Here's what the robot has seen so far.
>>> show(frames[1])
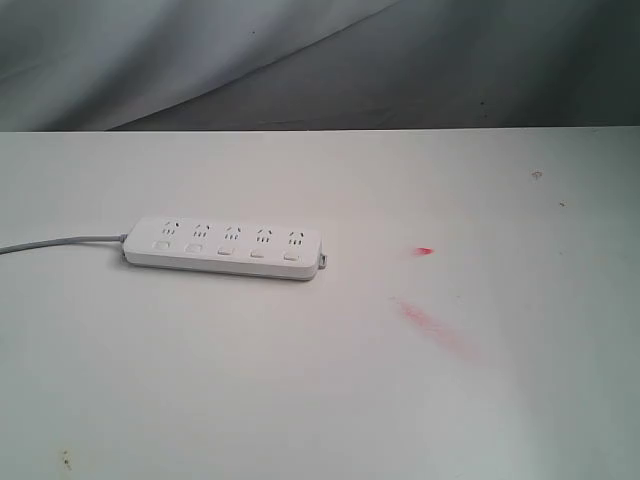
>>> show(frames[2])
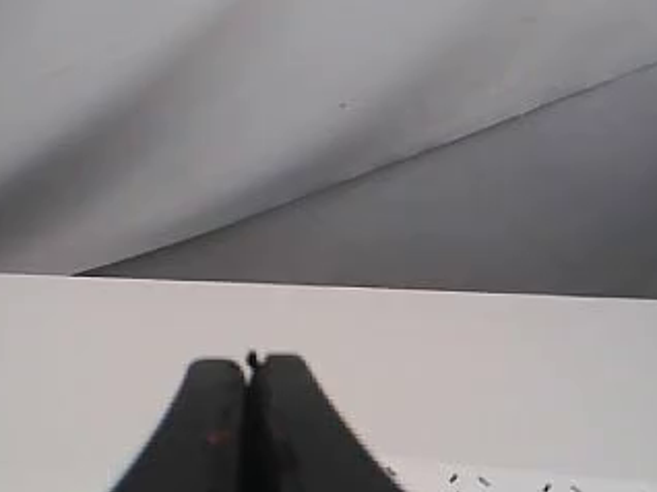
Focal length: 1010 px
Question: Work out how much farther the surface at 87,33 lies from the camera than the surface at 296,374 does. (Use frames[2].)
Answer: around 0.705 m

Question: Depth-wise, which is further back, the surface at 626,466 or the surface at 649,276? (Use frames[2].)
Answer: the surface at 649,276

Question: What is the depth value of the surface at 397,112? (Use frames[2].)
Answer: around 0.912 m

